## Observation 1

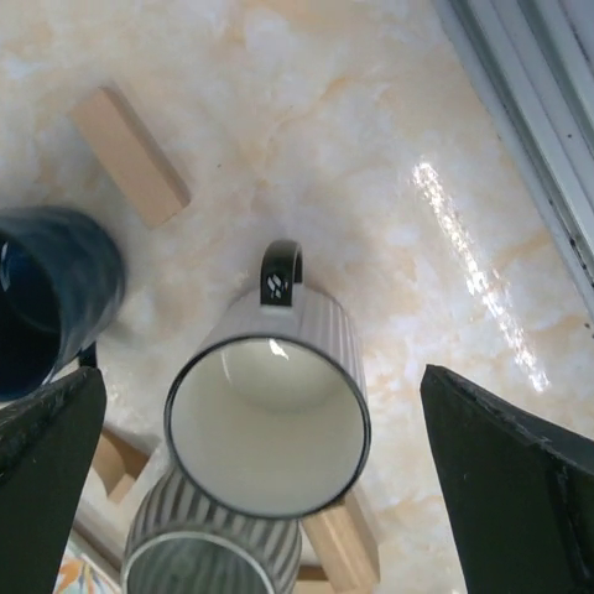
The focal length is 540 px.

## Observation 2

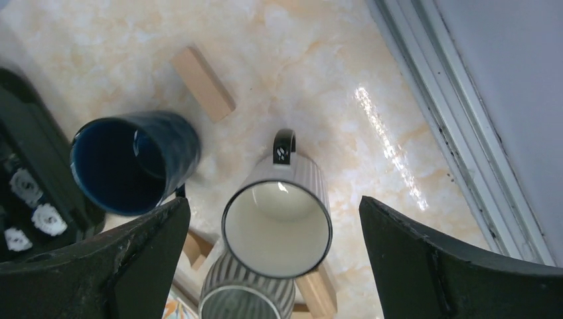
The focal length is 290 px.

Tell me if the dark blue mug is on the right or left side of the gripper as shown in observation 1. left
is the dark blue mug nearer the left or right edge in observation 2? left
